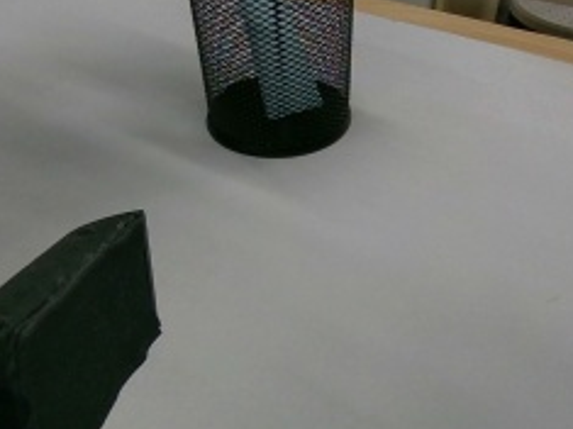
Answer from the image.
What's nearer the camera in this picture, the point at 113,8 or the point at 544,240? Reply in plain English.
the point at 544,240

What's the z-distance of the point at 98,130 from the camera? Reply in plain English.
It's 31 centimeters away.

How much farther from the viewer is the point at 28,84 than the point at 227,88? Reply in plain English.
Close to 9 centimeters.

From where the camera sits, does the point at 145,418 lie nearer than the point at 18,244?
yep

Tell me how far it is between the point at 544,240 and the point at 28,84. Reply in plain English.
Around 32 centimeters, point to point.

